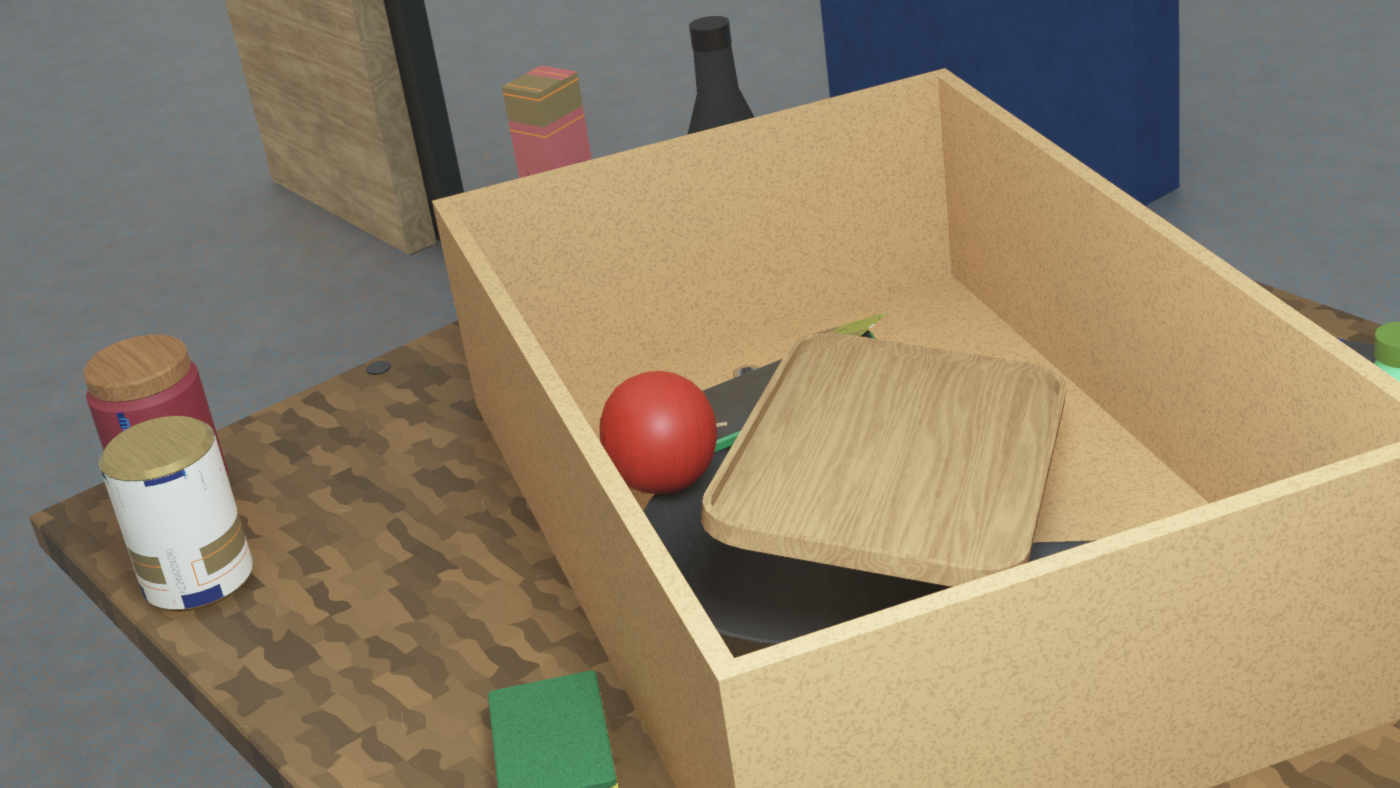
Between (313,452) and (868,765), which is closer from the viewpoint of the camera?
(868,765)

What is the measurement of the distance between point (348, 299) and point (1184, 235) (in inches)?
95.88

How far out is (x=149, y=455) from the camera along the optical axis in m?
1.226

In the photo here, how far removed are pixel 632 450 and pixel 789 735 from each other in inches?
12.80

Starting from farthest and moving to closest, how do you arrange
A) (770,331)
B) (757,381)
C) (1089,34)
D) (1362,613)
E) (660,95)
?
1. (660,95)
2. (1089,34)
3. (770,331)
4. (757,381)
5. (1362,613)

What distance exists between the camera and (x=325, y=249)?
362.4cm

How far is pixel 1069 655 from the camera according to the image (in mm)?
929

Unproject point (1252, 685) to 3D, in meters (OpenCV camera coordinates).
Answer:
(0.281, 0.148, 0.982)

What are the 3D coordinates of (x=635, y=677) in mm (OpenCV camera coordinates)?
(-36, 160, 1087)

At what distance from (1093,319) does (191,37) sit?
12.890ft

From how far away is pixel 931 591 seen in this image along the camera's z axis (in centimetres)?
116.9

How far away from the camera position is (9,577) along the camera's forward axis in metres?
2.786

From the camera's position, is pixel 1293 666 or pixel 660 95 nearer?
pixel 1293 666

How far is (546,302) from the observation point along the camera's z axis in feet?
4.651

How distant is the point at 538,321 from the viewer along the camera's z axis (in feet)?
4.666

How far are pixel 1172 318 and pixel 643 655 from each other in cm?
40.5

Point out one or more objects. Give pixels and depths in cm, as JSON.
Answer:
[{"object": "can", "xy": [177, 512], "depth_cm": 122.5}, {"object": "coin", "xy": [378, 367], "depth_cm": 151.8}]

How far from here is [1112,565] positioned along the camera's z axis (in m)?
0.912
